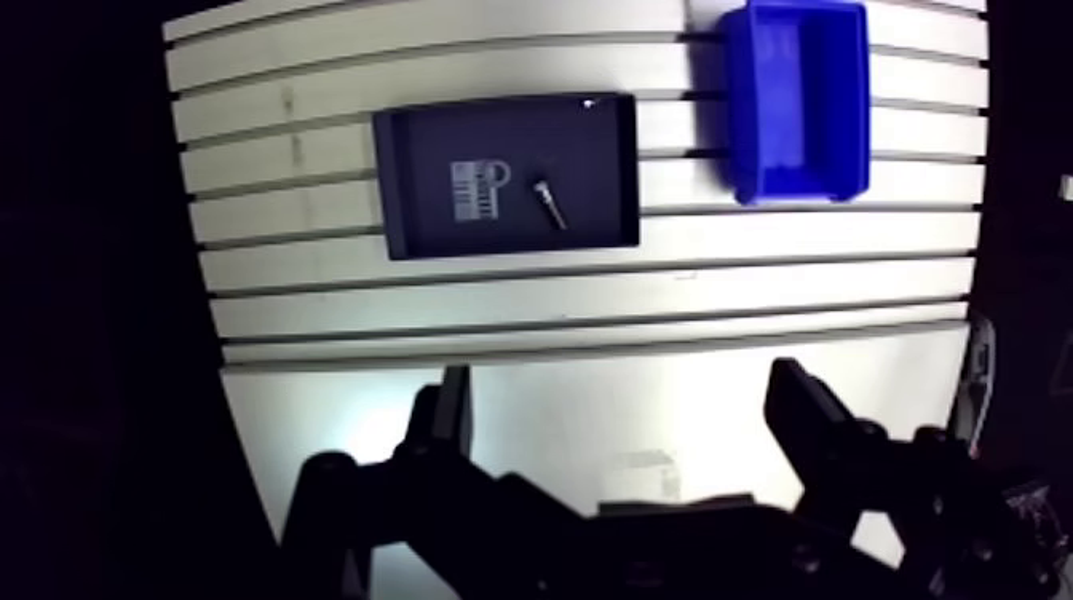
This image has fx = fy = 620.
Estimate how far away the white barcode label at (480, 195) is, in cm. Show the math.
Real span ≈ 5.0 cm
Endpoints: (480, 160), (480, 219)
Apparent span = 219 − 160 = 59 px
Depth = focal length × real span ÷ apparent span = 620 × 5.0 ÷ 59 = 52.5 cm
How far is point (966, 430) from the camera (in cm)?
56.2
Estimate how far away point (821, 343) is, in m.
0.543
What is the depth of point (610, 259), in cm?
53.3
